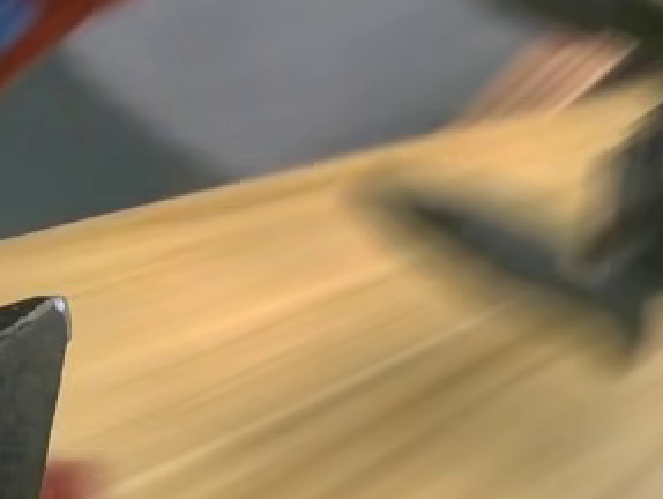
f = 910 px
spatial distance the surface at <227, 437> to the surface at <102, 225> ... 9.1 centimetres
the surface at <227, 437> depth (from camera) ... 30.7 centimetres
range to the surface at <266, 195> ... 37.4 centimetres
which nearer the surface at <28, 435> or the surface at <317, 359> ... the surface at <28, 435>
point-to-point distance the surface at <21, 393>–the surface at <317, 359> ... 25.7 centimetres
